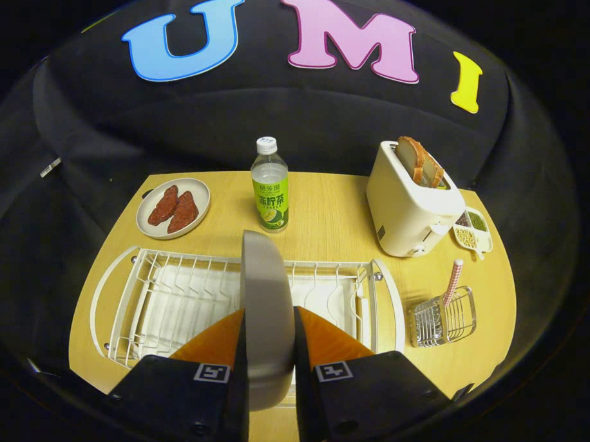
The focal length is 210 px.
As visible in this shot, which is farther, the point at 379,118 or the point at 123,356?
the point at 379,118

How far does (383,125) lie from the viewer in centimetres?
50.0

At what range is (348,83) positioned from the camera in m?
0.400

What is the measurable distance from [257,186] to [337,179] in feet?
0.976

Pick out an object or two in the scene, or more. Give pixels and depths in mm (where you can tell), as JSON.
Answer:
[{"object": "light wooden tabletop", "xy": [331, 218], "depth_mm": 461}, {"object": "red-and-white checked handle", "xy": [453, 282]}]

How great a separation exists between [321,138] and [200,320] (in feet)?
1.852

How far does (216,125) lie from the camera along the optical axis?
0.483m

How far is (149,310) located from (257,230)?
28.8cm

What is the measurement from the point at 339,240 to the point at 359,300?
5.76 inches

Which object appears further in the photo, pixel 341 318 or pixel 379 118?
pixel 379 118

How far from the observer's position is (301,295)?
329 mm

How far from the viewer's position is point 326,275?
0.353 meters

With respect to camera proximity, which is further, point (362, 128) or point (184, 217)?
point (362, 128)

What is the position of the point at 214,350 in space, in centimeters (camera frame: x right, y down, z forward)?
(-3.7, 7.3, 7.9)

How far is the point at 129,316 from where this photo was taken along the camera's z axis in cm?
26.8

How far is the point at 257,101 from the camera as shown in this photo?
43.7 centimetres

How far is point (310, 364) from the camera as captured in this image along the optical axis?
0.238ft

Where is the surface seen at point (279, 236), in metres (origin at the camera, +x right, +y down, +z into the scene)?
(-0.032, 0.036, 0.427)
